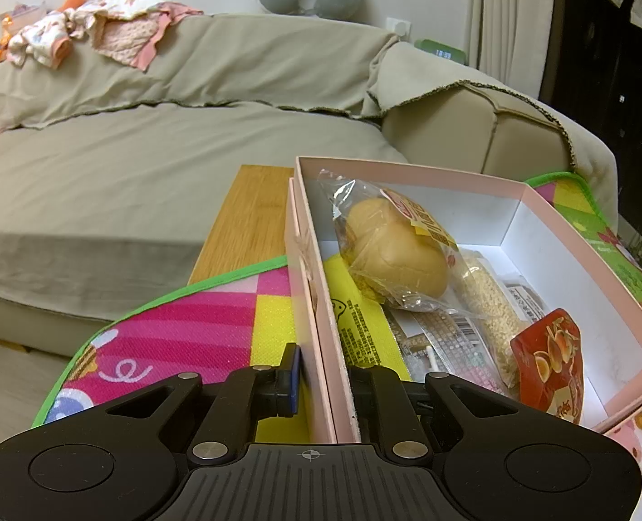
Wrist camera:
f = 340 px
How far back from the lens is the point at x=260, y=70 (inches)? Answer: Roughly 31.0 inches
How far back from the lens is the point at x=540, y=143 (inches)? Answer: Roughly 13.7 inches
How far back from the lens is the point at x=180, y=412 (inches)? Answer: Roughly 2.8 inches
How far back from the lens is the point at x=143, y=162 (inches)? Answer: Roughly 19.9 inches
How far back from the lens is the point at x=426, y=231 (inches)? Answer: Roughly 6.7 inches
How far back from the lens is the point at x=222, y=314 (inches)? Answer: Roughly 7.2 inches
